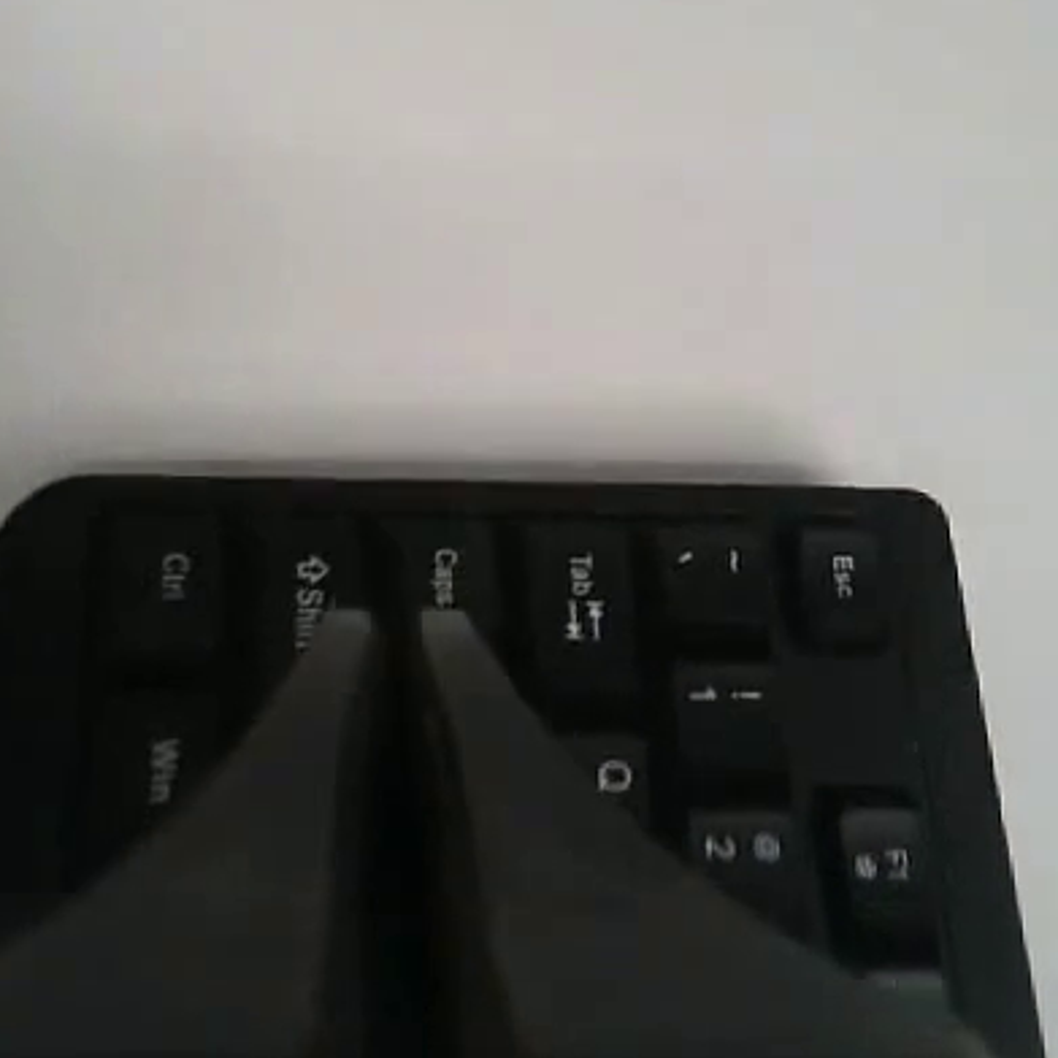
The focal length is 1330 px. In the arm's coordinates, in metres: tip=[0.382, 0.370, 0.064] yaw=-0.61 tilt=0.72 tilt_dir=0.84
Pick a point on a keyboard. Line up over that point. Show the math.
Keyboard: at (742, 661)
Where the gripper would land: (318, 822)
Gap right in the picture: about 0.056 m
Gap up in the picture: about 0.022 m
Picture right, in the arm's axes = (cos(yaw), sin(yaw)) = (cos(-0.61), sin(-0.61)) = (0.820, -0.573)
Picture up, in the arm's axes = (-sin(yaw), cos(yaw)) = (0.573, 0.820)
Move = gap right * picture right + gap up * picture up = 0.056 * (0.820, -0.573) + 0.022 * (0.573, 0.820) = (0.059, -0.014) m
Target = tip + move = (0.382, 0.370) + (0.059, -0.014) = (0.441, 0.356) m
Length of the move = sqrt(0.059^2 + (-0.014)^2) = 0.061 m
Already lined up (within 0.02 m)? 0.061 >= 0.02, so no
